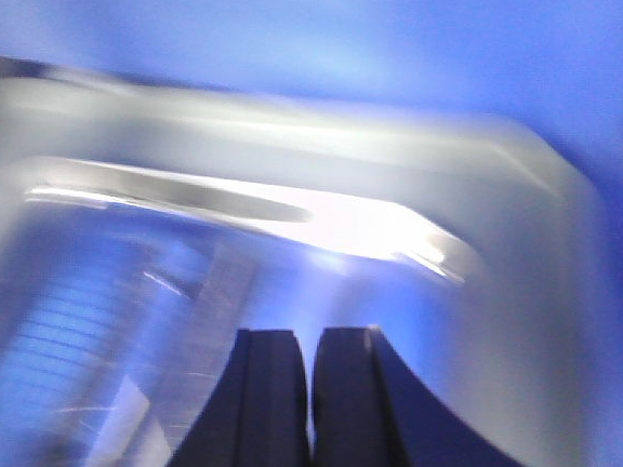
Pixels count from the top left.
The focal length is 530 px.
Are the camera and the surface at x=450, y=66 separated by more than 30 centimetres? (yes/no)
no
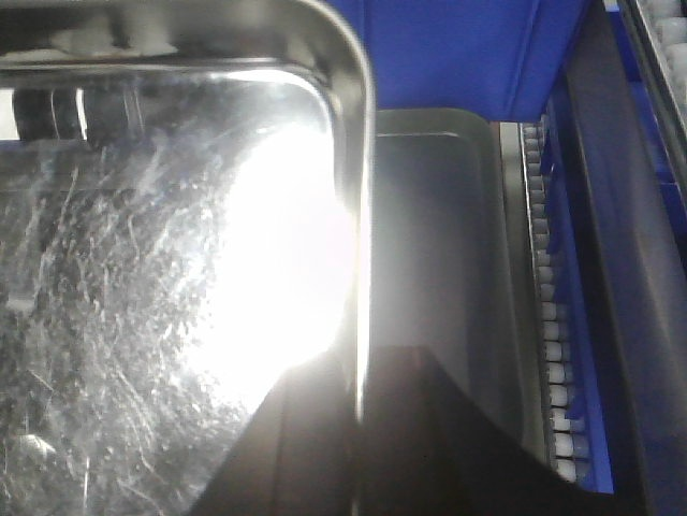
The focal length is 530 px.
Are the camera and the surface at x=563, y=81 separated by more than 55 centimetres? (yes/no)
no
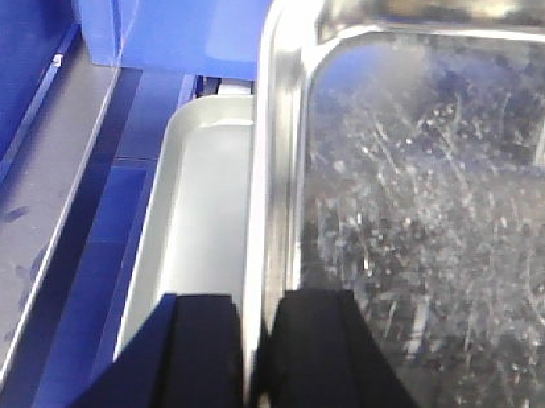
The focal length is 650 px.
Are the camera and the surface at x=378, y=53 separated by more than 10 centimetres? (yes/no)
yes
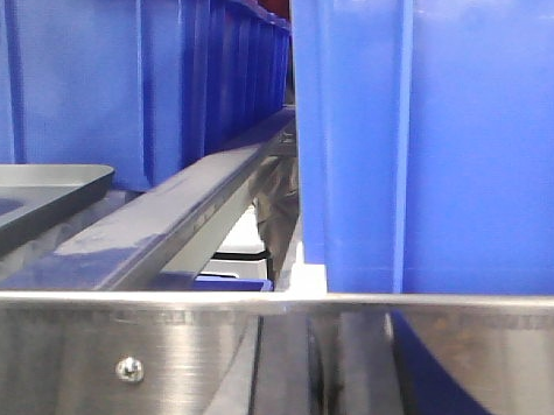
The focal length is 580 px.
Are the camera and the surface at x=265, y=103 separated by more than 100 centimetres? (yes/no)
no
